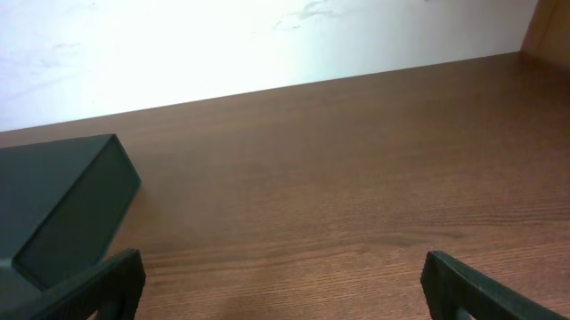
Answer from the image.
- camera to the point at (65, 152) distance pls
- approx. 33.4 cm
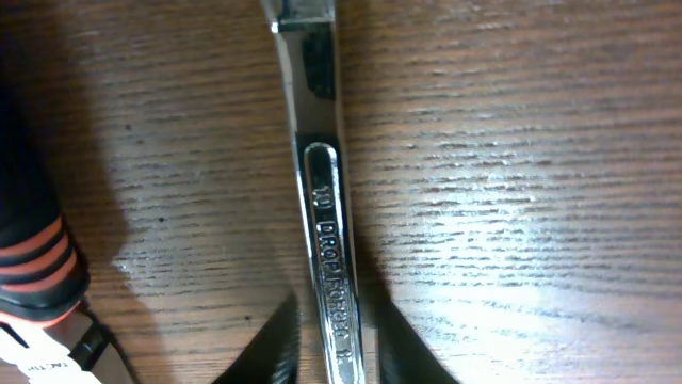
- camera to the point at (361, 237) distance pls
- approx. 8.5 cm
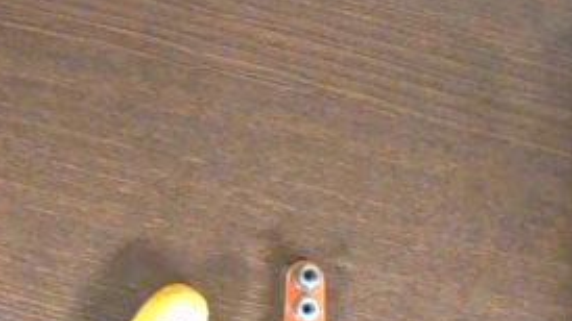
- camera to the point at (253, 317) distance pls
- approx. 29.1 cm
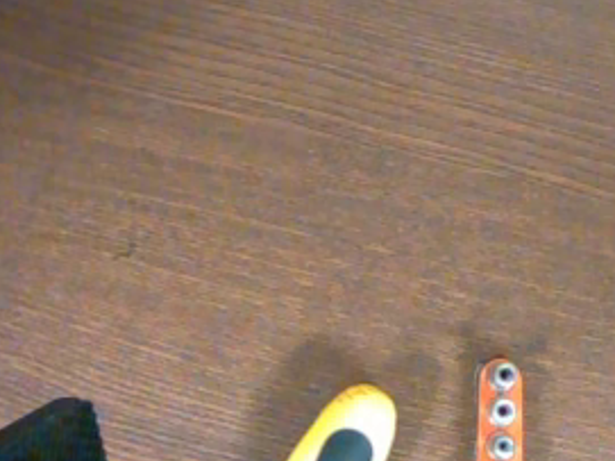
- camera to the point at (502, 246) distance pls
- approx. 30.2 cm
